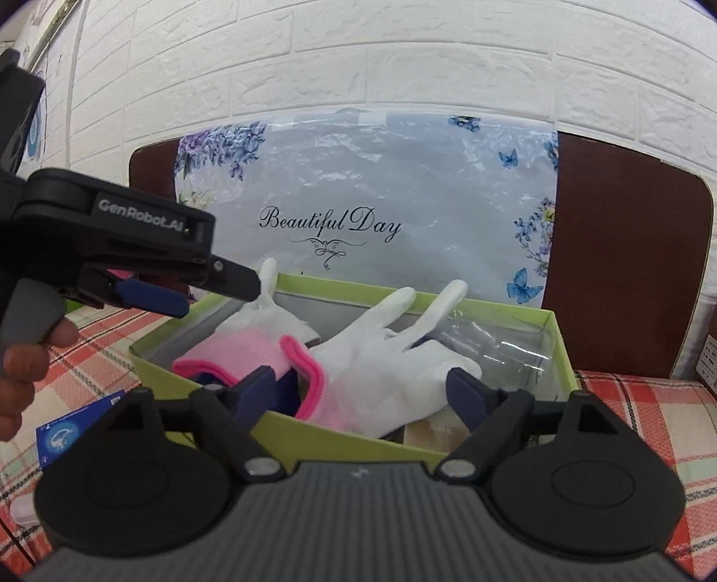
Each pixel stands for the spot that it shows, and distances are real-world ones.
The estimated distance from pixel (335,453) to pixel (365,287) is 16.1 centimeters.
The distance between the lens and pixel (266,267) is 29.1 centimeters.
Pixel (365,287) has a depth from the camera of 27.9 centimeters.
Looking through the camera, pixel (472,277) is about 32.1 centimeters away.
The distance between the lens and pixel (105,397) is 24.7 centimeters.
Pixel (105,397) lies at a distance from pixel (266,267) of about 21.6 centimeters.
